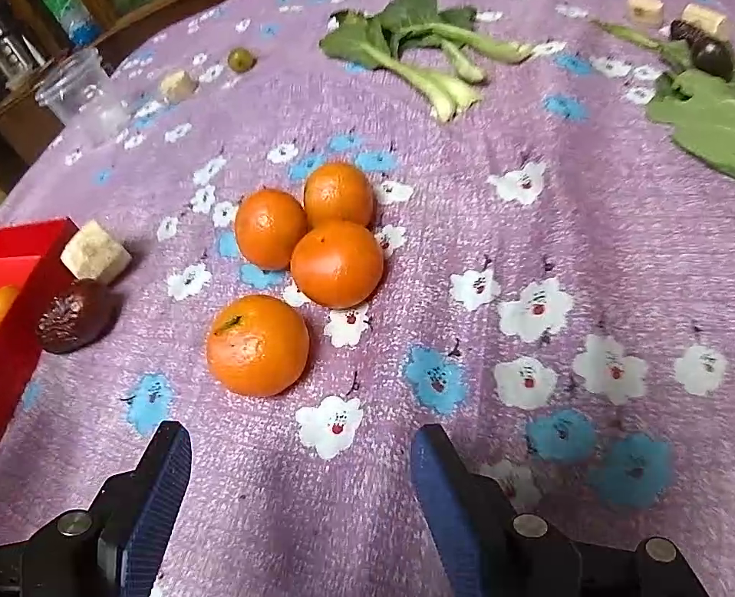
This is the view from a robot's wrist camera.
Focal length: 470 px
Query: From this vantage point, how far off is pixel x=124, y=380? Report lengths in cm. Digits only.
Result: 19.0
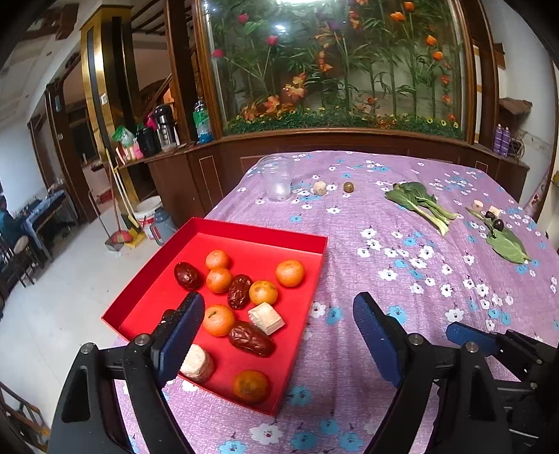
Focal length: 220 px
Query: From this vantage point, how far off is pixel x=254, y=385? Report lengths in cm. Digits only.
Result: 14.7
